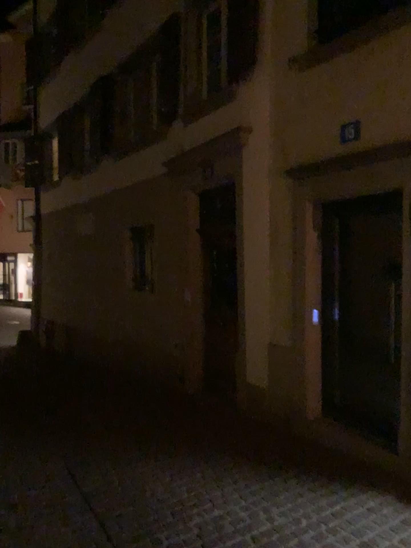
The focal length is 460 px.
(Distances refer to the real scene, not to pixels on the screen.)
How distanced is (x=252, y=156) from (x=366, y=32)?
150cm

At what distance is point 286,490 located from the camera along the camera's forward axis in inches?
127

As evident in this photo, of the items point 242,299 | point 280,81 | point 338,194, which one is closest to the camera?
point 338,194

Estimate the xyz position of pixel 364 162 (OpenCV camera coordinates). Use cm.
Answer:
(123, -81, 356)

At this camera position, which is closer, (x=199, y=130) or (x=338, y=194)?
(x=338, y=194)

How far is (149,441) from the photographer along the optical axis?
4.36 meters

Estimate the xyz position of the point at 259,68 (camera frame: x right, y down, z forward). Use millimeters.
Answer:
(519, -1904, 4391)

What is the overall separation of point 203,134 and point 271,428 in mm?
3024

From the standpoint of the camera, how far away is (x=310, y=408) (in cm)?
418

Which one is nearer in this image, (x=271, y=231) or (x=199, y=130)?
(x=271, y=231)

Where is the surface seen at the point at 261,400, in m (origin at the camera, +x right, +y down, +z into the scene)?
(0.57, 1.33, 4.62)

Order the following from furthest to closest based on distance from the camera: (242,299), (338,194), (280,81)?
(242,299) → (280,81) → (338,194)

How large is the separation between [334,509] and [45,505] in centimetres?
198

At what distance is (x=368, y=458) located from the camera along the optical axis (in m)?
3.53

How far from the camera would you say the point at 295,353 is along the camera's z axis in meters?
4.26

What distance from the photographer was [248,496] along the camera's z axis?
10.4 feet

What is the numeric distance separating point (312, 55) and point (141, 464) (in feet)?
12.3

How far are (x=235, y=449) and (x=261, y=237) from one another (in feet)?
6.57

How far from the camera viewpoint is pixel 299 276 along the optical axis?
424 cm

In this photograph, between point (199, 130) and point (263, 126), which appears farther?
point (199, 130)

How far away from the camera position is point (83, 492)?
341cm

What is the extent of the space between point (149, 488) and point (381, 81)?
3.46 m

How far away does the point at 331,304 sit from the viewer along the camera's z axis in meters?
4.03
